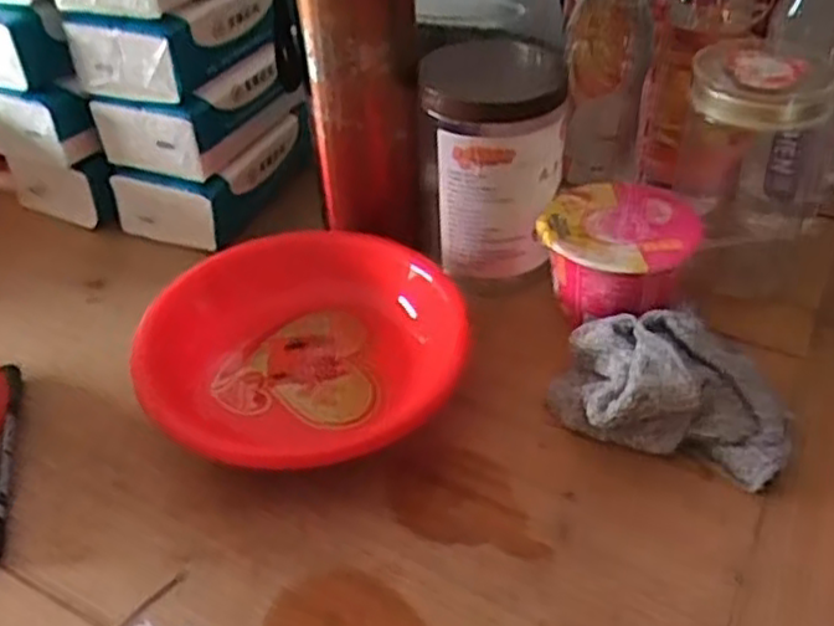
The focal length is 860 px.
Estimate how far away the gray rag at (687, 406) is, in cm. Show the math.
Opposite edges: (569, 349), (791, 424)
Real span ≈ 13.5 cm
Apparent span = sqrt((791 - 569)^2 + (424 - 349)^2) = 234 px
Depth = focal length * real span / apparent span = 860 * 13.5 / 234 = 49.6 cm
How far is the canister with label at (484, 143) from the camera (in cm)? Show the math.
Opposite edges: (492, 36), (492, 279)
Real span ≈ 16.7 cm
Apparent span = 279 - 36 = 243 px
Depth = focal length * real span / apparent span = 860 * 16.7 / 243 = 59.1 cm
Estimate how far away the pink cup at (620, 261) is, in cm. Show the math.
Opposite edges: (535, 233), (704, 233)
Real span ≈ 11.2 cm
Apparent span = 704 - 535 = 169 px
Depth = focal length * real span / apparent span = 860 * 11.2 / 169 = 57.0 cm
